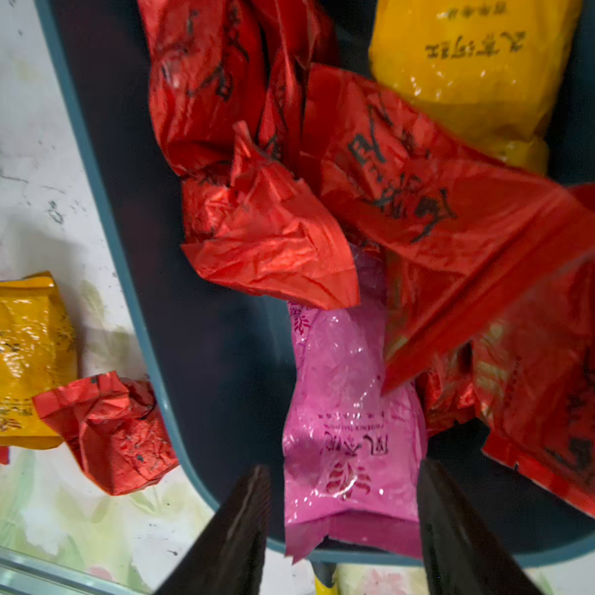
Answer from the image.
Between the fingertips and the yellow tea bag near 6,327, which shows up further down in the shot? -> the fingertips
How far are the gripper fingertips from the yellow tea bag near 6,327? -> about 20.1 centimetres
